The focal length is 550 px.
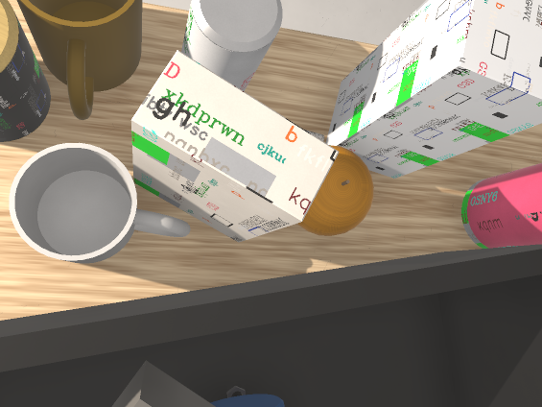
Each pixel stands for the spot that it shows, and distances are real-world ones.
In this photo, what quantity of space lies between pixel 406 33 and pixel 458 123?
0.069 m

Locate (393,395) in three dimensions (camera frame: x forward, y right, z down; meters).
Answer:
(0.443, 0.100, 0.157)

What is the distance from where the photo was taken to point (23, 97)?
1.131 ft

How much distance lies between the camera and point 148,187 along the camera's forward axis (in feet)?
1.335

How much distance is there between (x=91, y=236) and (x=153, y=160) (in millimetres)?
124

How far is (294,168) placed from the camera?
26.4 cm

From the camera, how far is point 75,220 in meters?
0.404

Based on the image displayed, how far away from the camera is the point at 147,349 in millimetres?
405

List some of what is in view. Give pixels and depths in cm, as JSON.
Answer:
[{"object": "mug", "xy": [81, 204], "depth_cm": 40.6}, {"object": "box", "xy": [224, 154], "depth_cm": 25.7}]

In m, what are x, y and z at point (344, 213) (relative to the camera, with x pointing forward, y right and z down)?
(0.393, 0.053, 0.007)

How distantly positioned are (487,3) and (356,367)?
0.954 feet

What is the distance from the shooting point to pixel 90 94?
391mm

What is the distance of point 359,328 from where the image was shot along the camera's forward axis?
44.4 cm

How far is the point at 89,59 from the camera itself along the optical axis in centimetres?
35.9

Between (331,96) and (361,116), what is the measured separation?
87 mm
